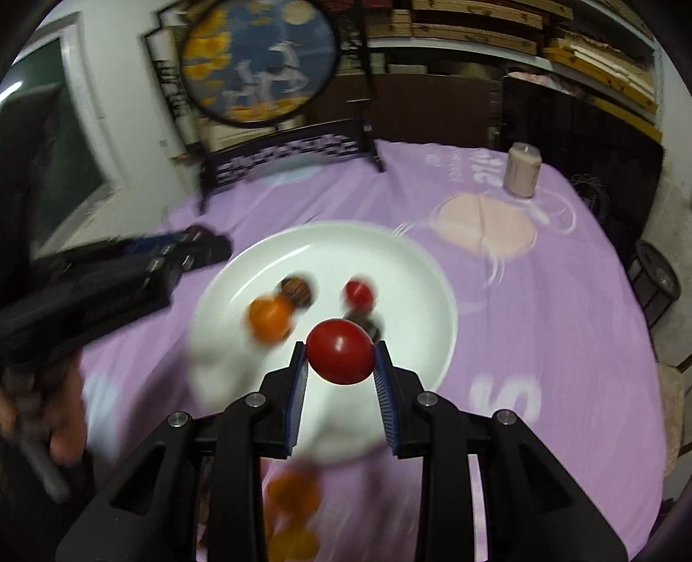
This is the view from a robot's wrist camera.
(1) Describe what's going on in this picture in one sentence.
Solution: A black two-fingered gripper holds a shiny red fruit over a white plate with a few small round items on it, while another dark gripper reaches in from the left above a table with a purple cloth.
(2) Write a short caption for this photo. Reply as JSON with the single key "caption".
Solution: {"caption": "A gripper holds a small red fruit above a white plate on a purple tablecloth"}
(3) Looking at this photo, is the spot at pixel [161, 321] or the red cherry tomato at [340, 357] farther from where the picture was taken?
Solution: The more distant is the spot at pixel [161, 321].
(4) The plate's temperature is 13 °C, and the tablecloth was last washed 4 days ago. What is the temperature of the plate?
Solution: The plate's temperature is 13 °C.
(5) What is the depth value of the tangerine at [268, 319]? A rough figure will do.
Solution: Somewhere near 23 cm.
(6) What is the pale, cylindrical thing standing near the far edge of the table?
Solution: A pale jar or candle
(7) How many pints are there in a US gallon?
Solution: There are 8 pints in a US gallon.
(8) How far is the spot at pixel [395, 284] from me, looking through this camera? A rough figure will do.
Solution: 27 cm or so.
